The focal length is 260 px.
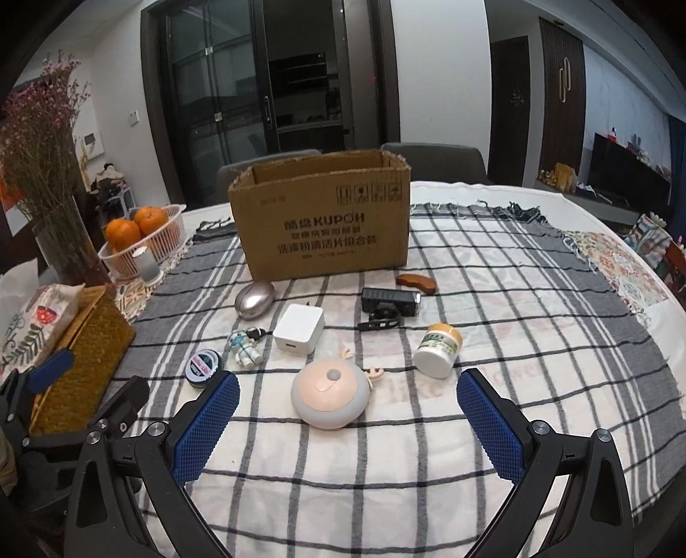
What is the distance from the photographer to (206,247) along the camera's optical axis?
0.51 m

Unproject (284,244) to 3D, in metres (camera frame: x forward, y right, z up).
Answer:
(0.340, -0.084, 0.069)

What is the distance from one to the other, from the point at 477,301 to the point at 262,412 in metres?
0.29

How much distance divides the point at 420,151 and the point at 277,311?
693mm

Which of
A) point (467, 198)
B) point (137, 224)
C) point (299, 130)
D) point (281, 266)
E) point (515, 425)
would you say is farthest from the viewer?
point (299, 130)

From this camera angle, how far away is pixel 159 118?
1.10 m

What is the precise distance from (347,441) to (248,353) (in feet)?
0.46

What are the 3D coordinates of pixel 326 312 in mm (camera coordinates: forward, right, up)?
(329, -26, -21)

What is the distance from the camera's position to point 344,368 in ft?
0.75

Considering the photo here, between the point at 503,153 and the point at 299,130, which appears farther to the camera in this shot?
the point at 503,153

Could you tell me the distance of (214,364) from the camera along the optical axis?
253 millimetres

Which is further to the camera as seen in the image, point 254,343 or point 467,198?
point 467,198

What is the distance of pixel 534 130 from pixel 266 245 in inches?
121.89

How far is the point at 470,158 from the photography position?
0.72m

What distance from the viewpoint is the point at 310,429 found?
21.5 centimetres

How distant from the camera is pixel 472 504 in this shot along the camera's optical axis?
14.4 centimetres

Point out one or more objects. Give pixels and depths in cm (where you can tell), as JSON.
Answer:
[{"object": "silver egg-shaped case", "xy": [255, 300], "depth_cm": 32.2}, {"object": "pink bear-shaped lamp", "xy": [331, 394], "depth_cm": 20.9}, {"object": "white charger", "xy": [299, 329], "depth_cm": 28.1}, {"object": "round tin", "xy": [205, 366], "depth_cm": 25.2}, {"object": "open cardboard box", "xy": [320, 215], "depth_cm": 31.8}, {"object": "wicker tissue box", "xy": [82, 352]}]

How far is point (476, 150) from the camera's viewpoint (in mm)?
713
